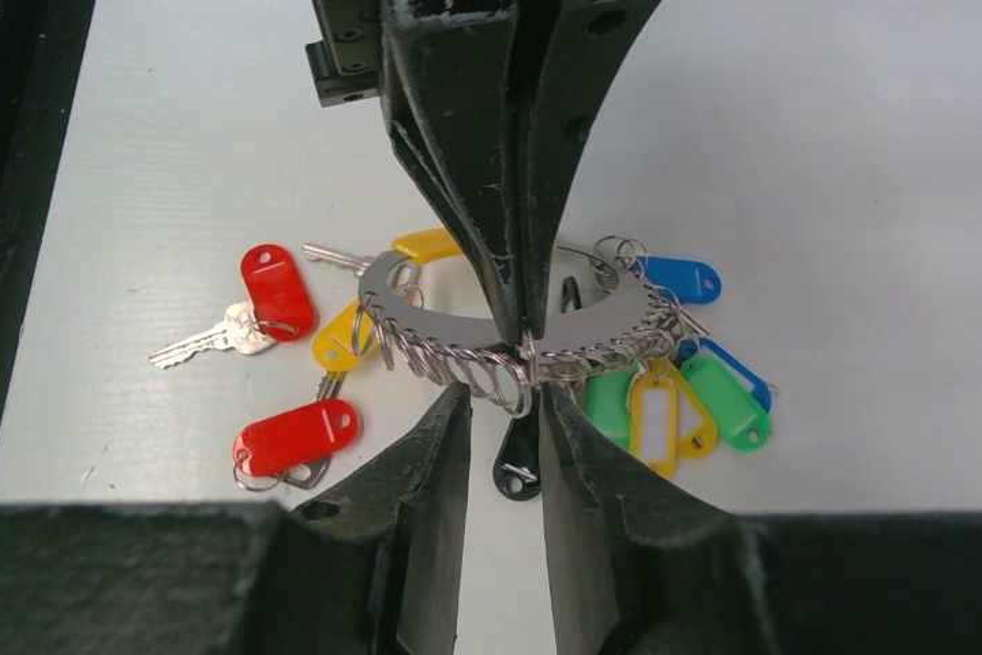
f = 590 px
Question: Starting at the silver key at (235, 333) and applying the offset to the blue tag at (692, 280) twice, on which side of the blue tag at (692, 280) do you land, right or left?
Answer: right

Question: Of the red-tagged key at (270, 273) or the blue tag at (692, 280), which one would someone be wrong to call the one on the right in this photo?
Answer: the red-tagged key

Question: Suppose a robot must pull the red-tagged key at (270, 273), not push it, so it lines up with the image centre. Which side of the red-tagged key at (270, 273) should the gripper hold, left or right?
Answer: right

